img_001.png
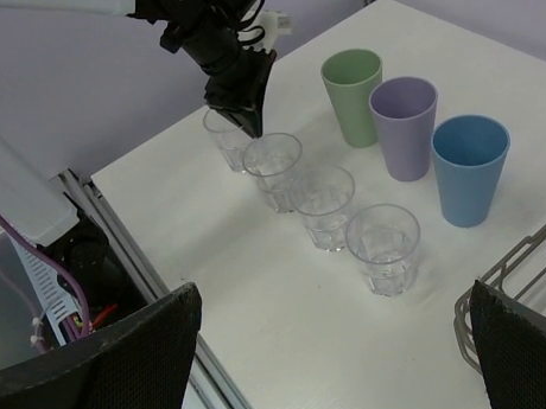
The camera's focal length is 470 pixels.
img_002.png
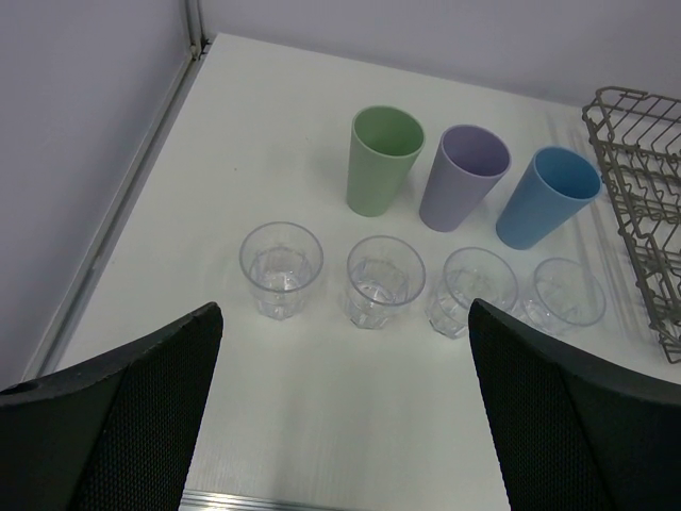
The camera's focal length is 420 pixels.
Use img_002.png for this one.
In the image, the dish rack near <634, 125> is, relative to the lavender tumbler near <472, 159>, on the right.
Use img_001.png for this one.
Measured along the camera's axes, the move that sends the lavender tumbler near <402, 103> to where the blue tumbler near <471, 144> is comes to 7.6 centimeters right, 6.7 centimeters down and 6.4 centimeters back.
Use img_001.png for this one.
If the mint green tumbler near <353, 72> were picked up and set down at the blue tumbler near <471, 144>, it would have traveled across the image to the right.
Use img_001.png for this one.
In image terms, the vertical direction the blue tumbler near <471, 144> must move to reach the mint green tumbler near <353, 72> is up.
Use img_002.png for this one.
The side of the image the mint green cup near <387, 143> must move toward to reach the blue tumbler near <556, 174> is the right.
